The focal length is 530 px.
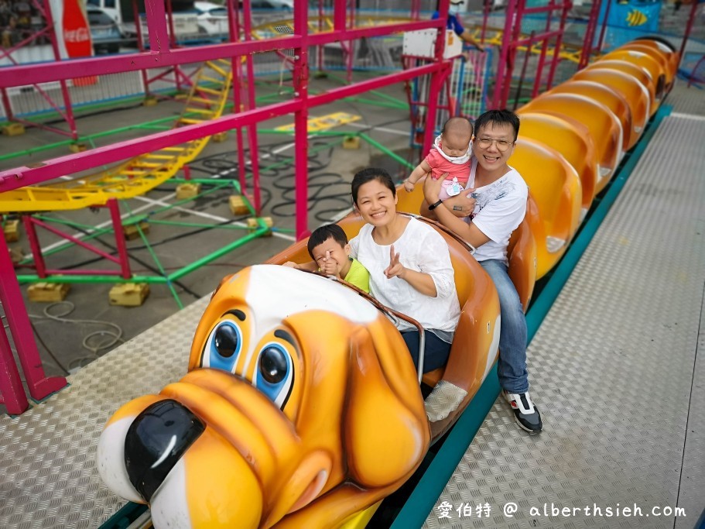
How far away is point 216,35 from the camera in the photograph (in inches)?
583

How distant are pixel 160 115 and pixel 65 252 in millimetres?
5222

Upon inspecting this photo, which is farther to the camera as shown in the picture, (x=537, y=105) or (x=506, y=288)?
(x=537, y=105)

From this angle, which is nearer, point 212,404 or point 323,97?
point 212,404

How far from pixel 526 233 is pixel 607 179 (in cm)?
231

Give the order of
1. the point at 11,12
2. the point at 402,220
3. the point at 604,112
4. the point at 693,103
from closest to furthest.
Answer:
the point at 402,220
the point at 604,112
the point at 693,103
the point at 11,12

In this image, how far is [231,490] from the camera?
1.07 m

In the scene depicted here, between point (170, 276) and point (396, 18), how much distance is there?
400 inches

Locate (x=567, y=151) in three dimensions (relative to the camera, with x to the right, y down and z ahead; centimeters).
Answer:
(133, -70, 330)

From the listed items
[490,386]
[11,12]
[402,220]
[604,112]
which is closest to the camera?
[402,220]

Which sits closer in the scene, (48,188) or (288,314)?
(288,314)

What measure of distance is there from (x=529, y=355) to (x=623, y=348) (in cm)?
47

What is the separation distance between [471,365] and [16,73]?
1649 mm

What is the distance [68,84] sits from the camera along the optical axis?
408 inches

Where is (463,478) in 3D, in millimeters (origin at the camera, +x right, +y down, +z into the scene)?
(373, 720, 1796)

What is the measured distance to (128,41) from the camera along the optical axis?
1309cm

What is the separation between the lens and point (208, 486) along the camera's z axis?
3.47ft

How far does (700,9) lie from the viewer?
12.4 m

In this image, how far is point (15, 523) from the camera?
1605 mm

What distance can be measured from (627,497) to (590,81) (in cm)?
391

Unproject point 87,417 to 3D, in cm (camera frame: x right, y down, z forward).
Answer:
(-99, 57, 200)

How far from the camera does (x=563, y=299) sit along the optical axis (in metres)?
2.84

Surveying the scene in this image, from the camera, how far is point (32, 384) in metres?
2.03
